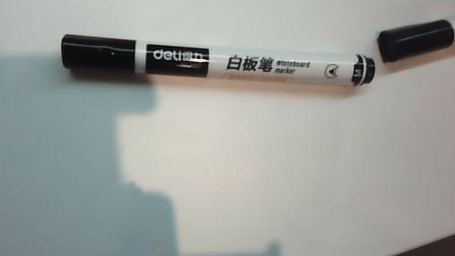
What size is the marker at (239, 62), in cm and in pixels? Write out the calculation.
Real size ≈ 14.2 cm
Edge pixels: (62, 51), (374, 71)
Size in pixels = sqrt((374 - 62)^2 + (71 - 51)^2) = 313 px
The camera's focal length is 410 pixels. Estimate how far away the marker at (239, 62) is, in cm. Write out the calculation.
Distance = focal length * real size / size in pixels = 410 * 14.2 / 313 = 18.6 cm
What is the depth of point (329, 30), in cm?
20.2
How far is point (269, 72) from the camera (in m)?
0.18
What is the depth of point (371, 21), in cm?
20.5
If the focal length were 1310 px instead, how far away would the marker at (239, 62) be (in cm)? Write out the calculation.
Distance = focal length * real size / size in pixels = 1310 * 14.2 / 313 = 59.4 cm
